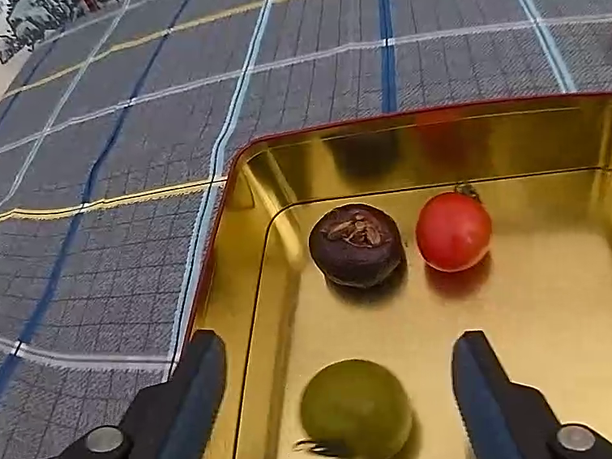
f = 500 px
Operator: Which way do you tap the red tomato at (453, 230), right or left in this view, to open the gap between it and the dark brown fruit at (358, 246)?
Robot: right
Operator: To crop this photo so the green fruit at (356, 412) is cut out but the red tomato at (453, 230) stays in, which side should be trimmed: right or left?
Robot: left
Operator: Plotting raw top-origin pixel (x, y) centers on a standard y-up chart, which point sits nearer the chart's bottom, the dark brown fruit at (358, 246) or the green fruit at (356, 412)?
Robot: the dark brown fruit
Operator: If objects were handed over in order from the top of the image to the bottom, which of the red tomato at (453, 230) or the green fruit at (356, 412) would be handed over last?
Robot: the green fruit
